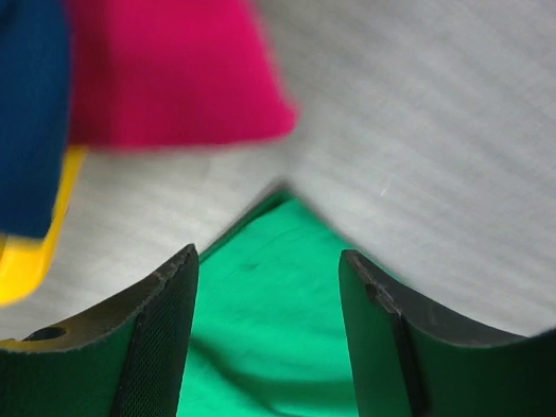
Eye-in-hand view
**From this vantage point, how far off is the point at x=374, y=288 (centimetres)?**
10.5 centimeters

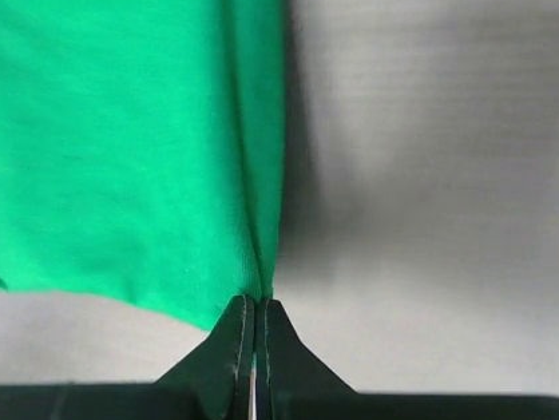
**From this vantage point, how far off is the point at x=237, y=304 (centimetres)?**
13.2 centimeters

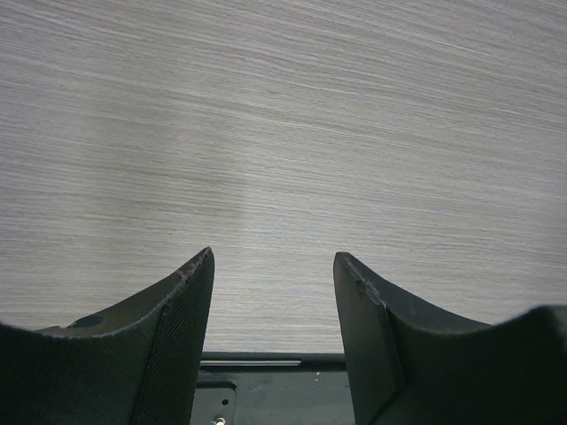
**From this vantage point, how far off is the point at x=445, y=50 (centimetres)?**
34.7 centimeters

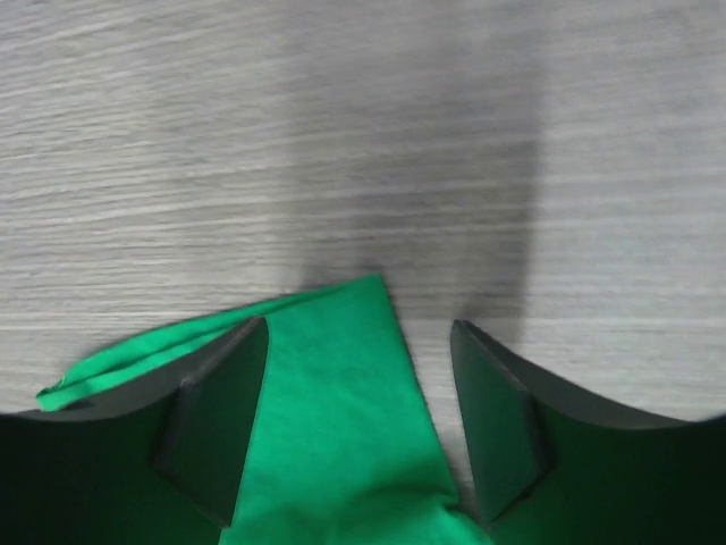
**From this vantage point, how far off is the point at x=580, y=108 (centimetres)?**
12.5 centimeters

